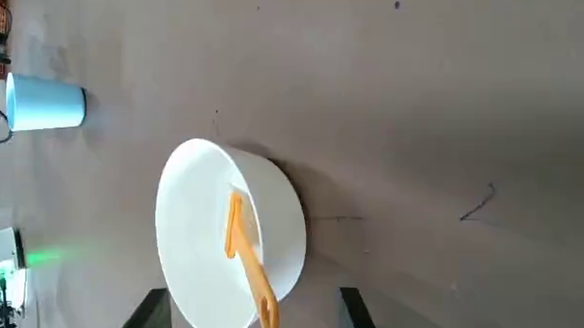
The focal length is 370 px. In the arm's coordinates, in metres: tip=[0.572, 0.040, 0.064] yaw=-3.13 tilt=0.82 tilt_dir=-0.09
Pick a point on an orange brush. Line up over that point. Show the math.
Orange brush: pixel (251, 265)
Spot straight below the gripper: (351, 263)
Error right in the picture ≈ -0.028 m
Error up in the picture ≈ 0.002 m
Picture right, in the arm's axes = (cos(yaw), sin(yaw)) = (cos(-3.13), sin(-3.13)) = (-1.000, -0.012)
Picture up, in the arm's axes = (-sin(yaw), cos(yaw)) = (0.012, -1.000)
Move = error right * picture right + error up * picture up = -0.028 * (-1.000, -0.012) + 0.002 * (0.012, -1.000) = (0.028, -0.002) m
Goal = tip + move = (0.572, 0.040) + (0.028, -0.002) = (0.600, 0.038) m
Length of the move = sqrt(0.028^2 + (-0.002)^2) = 0.028 m
Lined up before the move (within 0.02 m)? 0.028 >= 0.02, so no
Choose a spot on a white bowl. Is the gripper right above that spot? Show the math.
White bowl: pixel (199, 250)
Spot straight below the gripper: (351, 263)
Error right in the picture ≈ -0.119 m
Error up in the picture ≈ -0.012 m (measured parallel to the ground, though from here the point appears above the landing spot)
Picture right, in the arm's axes = (cos(yaw), sin(yaw)) = (cos(-3.13), sin(-3.13)) = (-1.000, -0.012)
Picture up, in the arm's axes = (-sin(yaw), cos(yaw)) = (0.012, -1.000)
Move = error right * picture right + error up * picture up = -0.119 * (-1.000, -0.012) + (-0.012) * (0.012, -1.000) = (0.119, 0.013) m
Goal = tip + move = (0.572, 0.040) + (0.119, 0.013) = (0.691, 0.053) m
Length of the move = sqrt(0.119^2 + 0.013^2) = 0.120 m
Lined up (within 0.02 m)? 0.120 >= 0.02, so no
